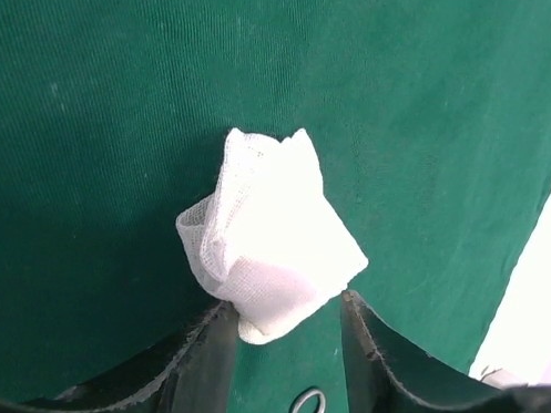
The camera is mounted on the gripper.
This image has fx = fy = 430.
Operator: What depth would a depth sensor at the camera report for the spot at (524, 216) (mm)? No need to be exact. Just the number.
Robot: 308
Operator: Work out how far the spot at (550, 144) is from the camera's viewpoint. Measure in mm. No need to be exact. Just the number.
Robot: 289
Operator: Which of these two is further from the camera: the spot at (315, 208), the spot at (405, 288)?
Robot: spot at (405, 288)
